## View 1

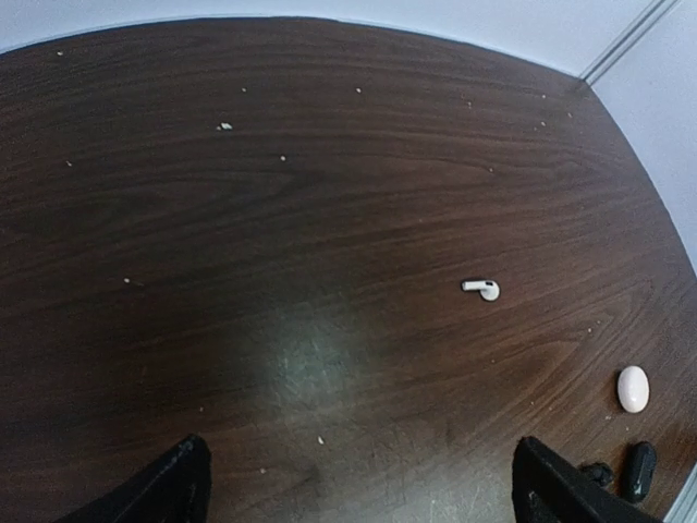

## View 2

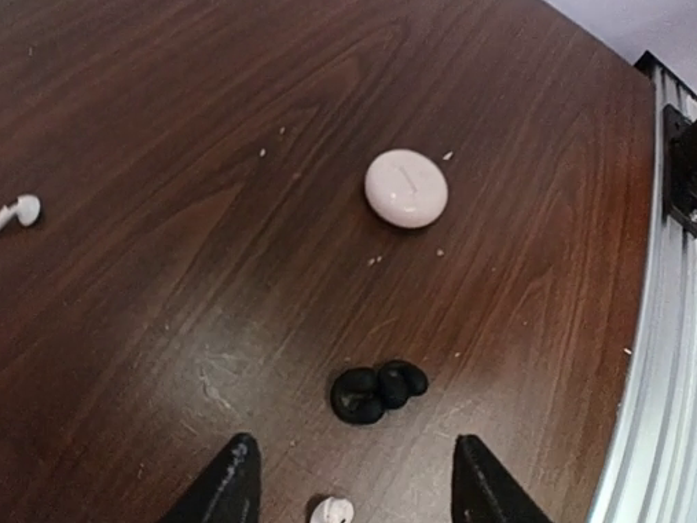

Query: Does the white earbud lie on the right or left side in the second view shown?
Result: Left.
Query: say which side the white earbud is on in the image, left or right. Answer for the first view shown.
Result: Right.
